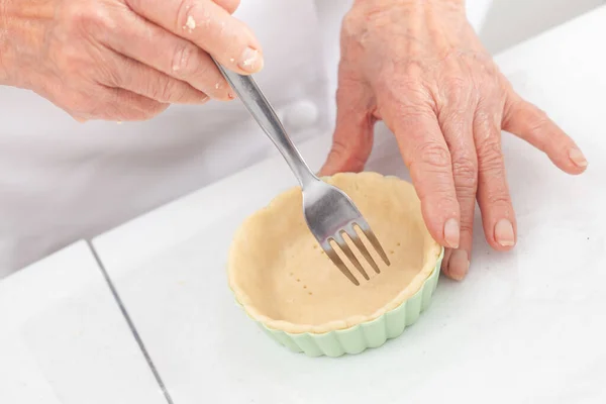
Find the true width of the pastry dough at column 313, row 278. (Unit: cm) 10.5 cm
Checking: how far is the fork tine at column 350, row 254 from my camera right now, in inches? 18.2 in
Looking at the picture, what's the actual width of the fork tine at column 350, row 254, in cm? 0.4 cm
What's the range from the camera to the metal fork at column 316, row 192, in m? 0.472 m
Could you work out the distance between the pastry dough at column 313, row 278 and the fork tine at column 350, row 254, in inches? 1.3 in
